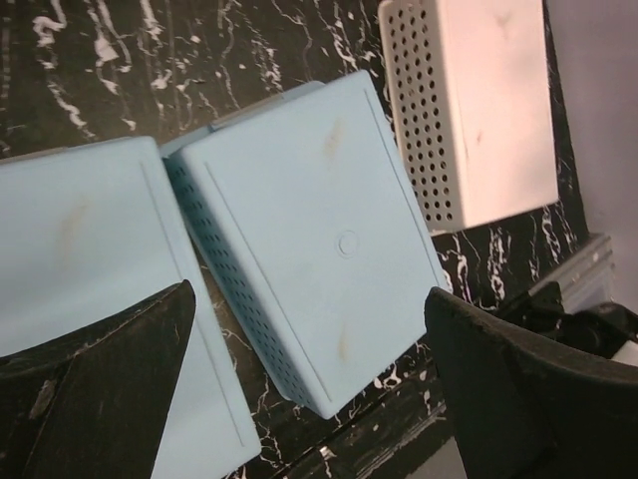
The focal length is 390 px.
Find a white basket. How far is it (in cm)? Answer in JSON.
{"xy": [466, 60], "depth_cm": 42.1}
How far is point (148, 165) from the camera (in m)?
0.27
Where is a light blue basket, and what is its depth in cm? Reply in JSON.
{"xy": [295, 195], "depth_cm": 32.6}
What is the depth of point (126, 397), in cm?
9.5
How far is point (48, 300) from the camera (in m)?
0.24
